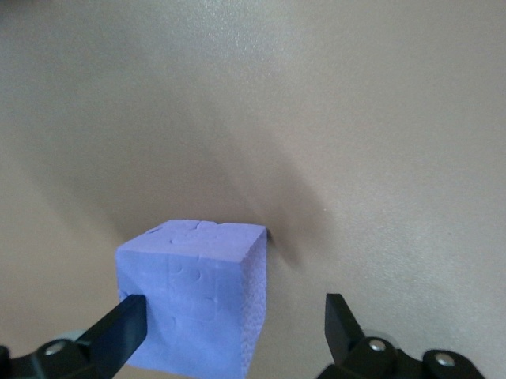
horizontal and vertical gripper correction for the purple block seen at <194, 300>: 17 millimetres left and 16 millimetres up.
